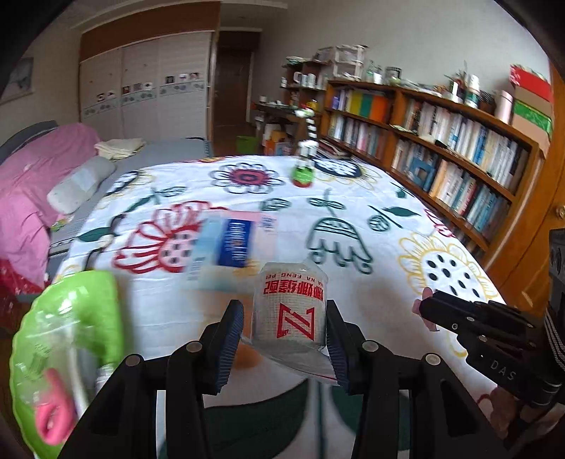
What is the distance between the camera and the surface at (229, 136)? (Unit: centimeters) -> About 350.2 cm
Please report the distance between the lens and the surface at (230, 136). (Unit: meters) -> About 3.472 m
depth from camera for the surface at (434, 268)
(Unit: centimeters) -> About 30.1 cm
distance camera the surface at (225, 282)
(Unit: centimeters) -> About 18.2 cm
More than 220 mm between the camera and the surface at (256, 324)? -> No
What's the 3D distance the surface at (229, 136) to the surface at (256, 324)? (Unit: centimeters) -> About 411.7 cm
